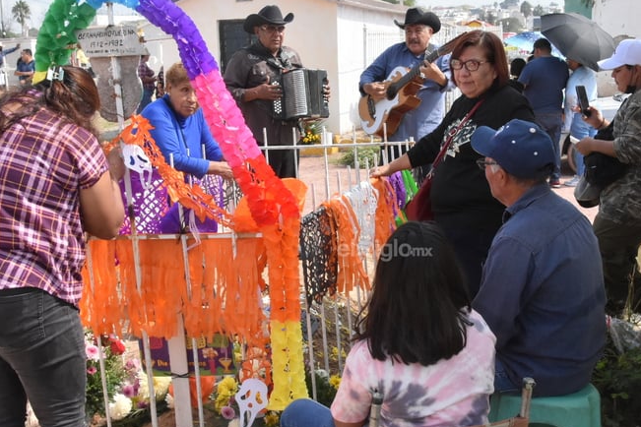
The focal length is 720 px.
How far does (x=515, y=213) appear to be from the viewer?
8.52ft

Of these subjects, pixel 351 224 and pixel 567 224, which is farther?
pixel 351 224

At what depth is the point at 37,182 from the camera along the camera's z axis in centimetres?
233

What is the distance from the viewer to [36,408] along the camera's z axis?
253 centimetres

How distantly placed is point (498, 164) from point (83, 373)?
1.67 metres

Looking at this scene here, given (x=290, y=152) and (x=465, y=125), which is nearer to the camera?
(x=465, y=125)

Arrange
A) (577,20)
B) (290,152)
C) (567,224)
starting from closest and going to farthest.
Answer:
(567,224) < (290,152) < (577,20)

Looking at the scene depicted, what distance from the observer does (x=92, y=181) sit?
2.43m

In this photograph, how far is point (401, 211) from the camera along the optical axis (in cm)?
430

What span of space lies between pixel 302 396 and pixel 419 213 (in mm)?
1110

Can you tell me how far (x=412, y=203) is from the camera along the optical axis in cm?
364

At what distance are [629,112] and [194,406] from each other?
291cm

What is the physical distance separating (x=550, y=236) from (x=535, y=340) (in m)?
0.38

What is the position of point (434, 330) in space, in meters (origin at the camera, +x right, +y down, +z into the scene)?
(0.33, 0.33, 2.05)

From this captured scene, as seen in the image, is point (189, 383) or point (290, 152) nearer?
point (189, 383)

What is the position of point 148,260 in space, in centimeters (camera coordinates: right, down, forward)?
(-76, 21, 319)

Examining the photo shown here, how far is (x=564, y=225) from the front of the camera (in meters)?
2.50

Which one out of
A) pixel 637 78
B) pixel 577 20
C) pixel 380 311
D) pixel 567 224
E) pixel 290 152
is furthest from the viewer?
pixel 577 20

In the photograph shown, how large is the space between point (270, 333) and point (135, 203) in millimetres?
831

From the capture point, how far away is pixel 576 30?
23.9ft

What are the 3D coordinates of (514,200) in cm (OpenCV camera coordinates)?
(71, -5, 264)

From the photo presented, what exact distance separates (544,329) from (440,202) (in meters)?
1.01

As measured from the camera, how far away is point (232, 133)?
2956 millimetres
